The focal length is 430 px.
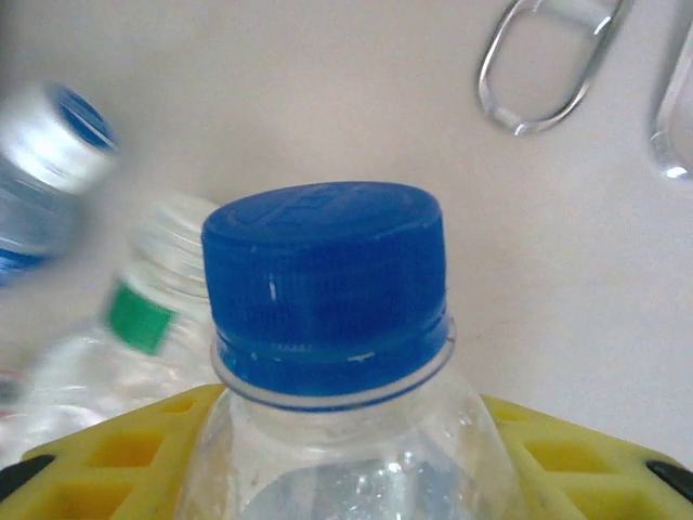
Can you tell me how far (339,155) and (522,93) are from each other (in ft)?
0.244

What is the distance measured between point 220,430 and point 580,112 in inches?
6.56

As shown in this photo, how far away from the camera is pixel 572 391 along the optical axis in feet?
0.597

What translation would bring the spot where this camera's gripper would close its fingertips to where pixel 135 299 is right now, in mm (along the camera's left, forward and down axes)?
(72, 49, -20)

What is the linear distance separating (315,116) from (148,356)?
11.0 cm

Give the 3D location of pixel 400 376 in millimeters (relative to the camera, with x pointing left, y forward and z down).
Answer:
(-9, 67, 18)

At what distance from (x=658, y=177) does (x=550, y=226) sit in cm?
4.4

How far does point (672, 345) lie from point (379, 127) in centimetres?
15.1

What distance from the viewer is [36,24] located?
0.574 feet

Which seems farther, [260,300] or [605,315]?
[605,315]

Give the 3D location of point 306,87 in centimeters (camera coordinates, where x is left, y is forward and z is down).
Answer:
(1.5, 17.0, -6.9)

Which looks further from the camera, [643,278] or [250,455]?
[643,278]

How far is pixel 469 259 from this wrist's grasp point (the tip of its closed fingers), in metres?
0.102

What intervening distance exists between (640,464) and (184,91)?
186 mm

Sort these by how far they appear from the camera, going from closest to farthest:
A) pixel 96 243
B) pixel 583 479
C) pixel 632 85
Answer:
1. pixel 583 479
2. pixel 632 85
3. pixel 96 243

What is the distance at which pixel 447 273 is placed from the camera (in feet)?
0.583

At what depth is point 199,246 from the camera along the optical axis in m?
0.143

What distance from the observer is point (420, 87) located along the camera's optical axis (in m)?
0.166

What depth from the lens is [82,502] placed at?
59 millimetres

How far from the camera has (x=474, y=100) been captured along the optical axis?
0.165 meters

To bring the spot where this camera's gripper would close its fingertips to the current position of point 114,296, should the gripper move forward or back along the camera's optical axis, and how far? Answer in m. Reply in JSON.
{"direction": "forward", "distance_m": 0.054}

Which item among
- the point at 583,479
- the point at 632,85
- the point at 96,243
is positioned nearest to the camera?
the point at 583,479

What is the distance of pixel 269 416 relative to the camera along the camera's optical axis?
69mm

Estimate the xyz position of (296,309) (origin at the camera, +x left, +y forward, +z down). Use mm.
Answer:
(7, 62, 7)

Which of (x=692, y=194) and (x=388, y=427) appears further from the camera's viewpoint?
(x=692, y=194)

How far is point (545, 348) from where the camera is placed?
0.590 ft

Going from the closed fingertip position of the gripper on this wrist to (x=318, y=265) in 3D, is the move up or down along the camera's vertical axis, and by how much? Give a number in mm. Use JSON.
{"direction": "up", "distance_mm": 33}
